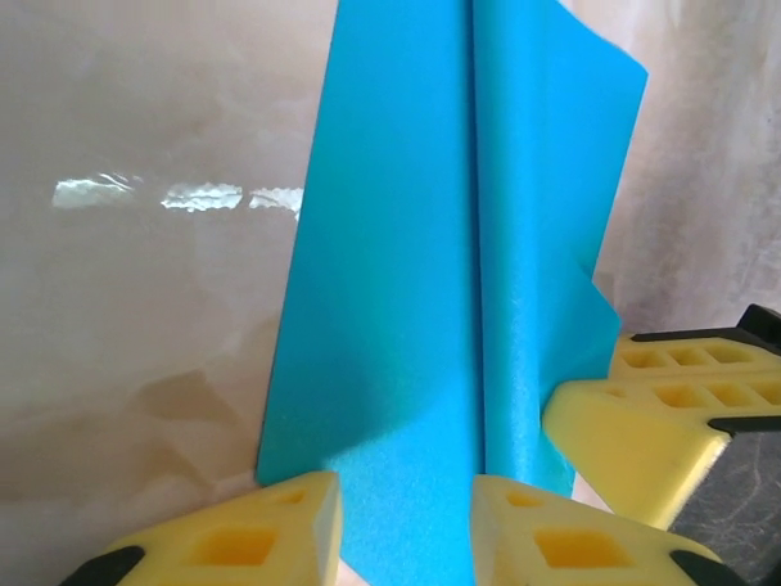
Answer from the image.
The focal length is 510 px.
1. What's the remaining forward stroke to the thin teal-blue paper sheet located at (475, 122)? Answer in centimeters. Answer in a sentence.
The approach depth from the fingertips to the thin teal-blue paper sheet located at (475, 122) is about 3.4 centimeters.
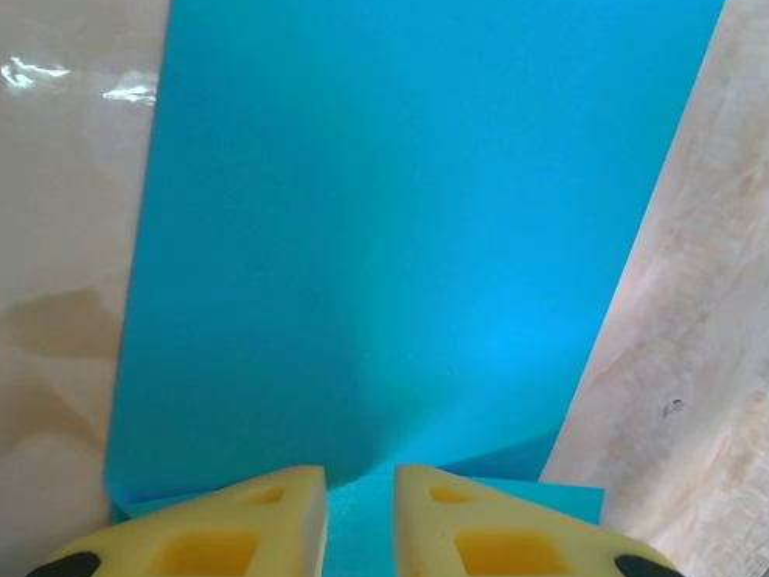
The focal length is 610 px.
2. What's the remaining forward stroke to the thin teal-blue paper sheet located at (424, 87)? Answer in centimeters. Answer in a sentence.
The approach depth from the fingertips to the thin teal-blue paper sheet located at (424, 87) is about 1.4 centimeters.
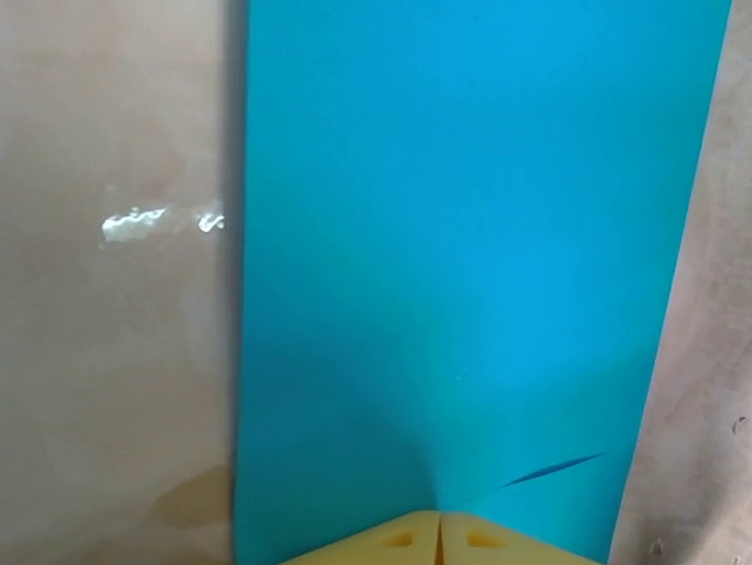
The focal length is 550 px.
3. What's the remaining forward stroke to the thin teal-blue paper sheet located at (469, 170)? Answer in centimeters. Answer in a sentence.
The approach depth from the fingertips to the thin teal-blue paper sheet located at (469, 170) is about 1.7 centimeters.
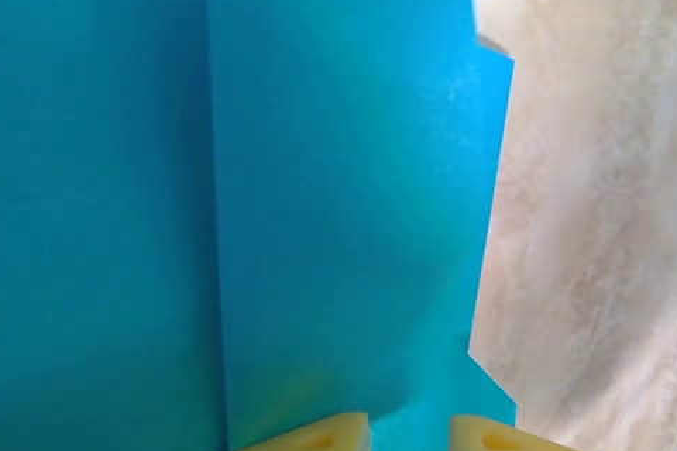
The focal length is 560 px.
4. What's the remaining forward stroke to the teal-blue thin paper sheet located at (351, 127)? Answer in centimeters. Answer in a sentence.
The approach depth from the fingertips to the teal-blue thin paper sheet located at (351, 127) is about 0.7 centimeters.
